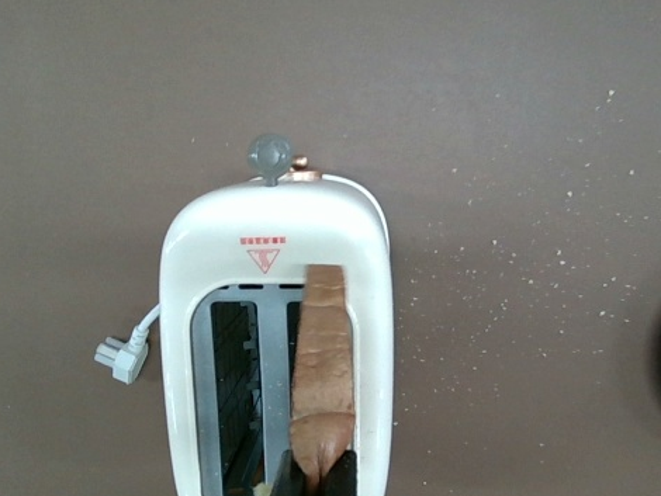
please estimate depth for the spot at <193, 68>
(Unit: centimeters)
About 43.4 cm
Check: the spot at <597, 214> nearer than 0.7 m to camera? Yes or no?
Yes
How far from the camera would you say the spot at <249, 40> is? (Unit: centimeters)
About 42.8 cm
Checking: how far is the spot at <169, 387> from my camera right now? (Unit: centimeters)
About 30.6 cm
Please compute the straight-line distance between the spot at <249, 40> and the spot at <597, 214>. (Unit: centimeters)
About 30.7 cm
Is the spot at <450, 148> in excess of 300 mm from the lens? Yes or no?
Yes
